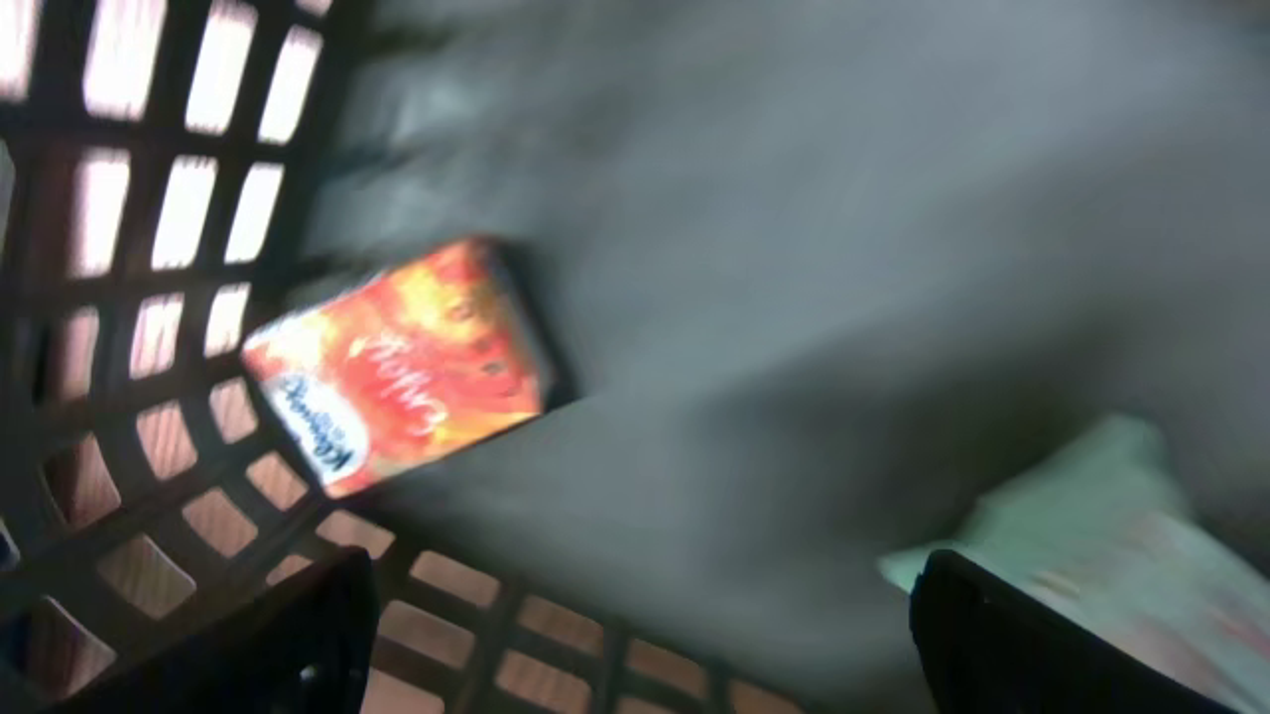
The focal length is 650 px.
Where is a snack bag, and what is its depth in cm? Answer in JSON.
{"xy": [399, 375], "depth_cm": 18.0}
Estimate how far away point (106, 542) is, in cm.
15.0
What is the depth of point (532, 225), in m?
0.193
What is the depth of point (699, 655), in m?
0.217
